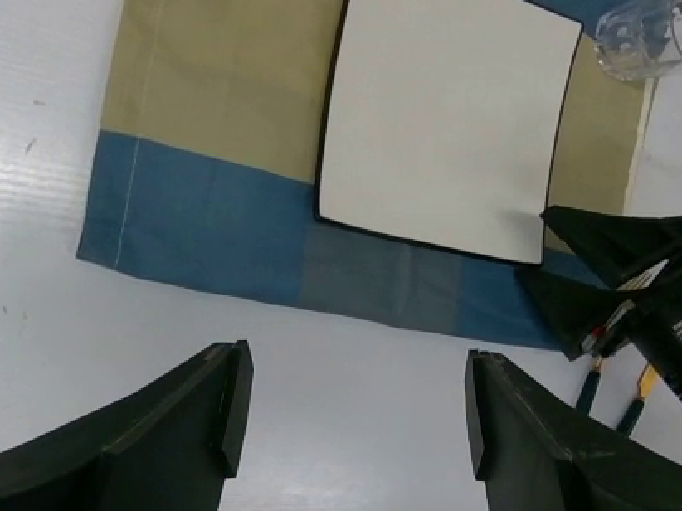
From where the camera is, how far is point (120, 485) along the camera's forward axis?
8.6 cm

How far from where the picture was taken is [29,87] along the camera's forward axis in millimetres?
398

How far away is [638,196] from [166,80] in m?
0.451

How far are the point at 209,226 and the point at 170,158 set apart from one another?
0.165ft

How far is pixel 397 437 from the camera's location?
52.1 cm

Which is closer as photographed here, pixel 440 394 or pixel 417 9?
pixel 417 9

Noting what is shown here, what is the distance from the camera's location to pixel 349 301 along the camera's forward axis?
1.599 ft

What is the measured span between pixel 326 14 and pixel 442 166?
0.473 ft

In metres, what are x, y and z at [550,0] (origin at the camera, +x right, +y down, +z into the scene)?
(0.181, -0.220, 0.562)

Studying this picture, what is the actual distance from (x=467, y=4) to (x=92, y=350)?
0.382 m

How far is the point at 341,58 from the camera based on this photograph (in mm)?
478

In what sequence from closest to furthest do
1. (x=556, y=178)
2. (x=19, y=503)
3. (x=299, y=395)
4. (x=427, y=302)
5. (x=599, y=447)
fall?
(x=19, y=503)
(x=599, y=447)
(x=299, y=395)
(x=427, y=302)
(x=556, y=178)

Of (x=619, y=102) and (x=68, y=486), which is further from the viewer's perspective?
(x=619, y=102)

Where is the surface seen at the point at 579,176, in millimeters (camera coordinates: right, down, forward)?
(219, -72, 588)

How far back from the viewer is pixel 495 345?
1.830ft

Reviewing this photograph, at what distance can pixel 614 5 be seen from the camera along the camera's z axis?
1.949 ft

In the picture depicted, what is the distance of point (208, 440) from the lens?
0.419 feet

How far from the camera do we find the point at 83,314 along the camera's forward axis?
16.41 inches

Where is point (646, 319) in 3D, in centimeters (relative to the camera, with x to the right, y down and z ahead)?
(21.8, 4.6, 45.0)

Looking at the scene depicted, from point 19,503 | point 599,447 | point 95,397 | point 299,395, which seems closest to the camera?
point 19,503

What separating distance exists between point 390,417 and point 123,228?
0.819 ft

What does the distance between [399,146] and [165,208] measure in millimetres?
181

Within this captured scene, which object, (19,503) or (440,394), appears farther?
(440,394)
